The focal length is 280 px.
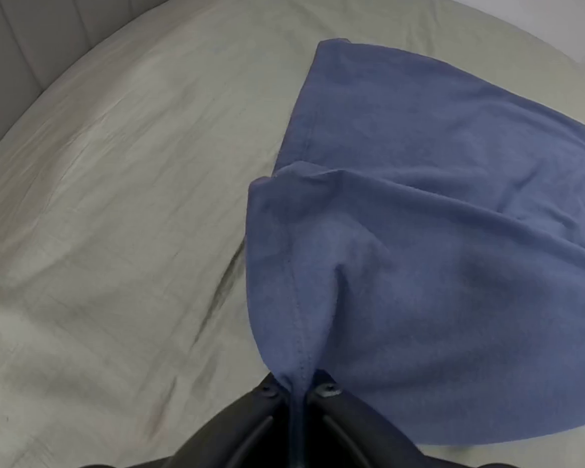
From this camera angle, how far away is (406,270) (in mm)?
152

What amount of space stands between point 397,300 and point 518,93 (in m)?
0.361

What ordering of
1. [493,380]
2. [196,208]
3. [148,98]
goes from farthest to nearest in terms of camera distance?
[148,98] > [196,208] > [493,380]

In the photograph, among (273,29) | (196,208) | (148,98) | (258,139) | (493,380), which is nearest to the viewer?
(493,380)

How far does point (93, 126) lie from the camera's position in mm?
231

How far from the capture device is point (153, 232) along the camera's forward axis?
0.544 feet

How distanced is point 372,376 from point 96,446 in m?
0.155

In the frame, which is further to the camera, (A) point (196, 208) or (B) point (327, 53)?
(B) point (327, 53)

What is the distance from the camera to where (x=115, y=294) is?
145mm

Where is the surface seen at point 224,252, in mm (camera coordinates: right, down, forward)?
(-39, 10, 159)

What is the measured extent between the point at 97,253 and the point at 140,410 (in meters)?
0.103

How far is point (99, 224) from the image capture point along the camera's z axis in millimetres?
170

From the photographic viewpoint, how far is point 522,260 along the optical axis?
0.149 meters

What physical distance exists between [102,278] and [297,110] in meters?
0.190

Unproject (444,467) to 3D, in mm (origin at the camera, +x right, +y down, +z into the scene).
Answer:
(38, 57, 48)

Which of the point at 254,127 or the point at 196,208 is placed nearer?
the point at 196,208

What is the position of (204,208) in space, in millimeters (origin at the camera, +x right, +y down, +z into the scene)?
(-56, -16, 174)

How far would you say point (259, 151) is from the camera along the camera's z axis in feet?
0.651

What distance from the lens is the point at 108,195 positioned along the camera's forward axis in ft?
0.599

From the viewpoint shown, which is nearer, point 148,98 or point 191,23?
point 148,98

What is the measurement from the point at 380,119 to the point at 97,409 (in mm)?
281

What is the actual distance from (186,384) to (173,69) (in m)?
0.316

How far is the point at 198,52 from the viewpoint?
0.970ft
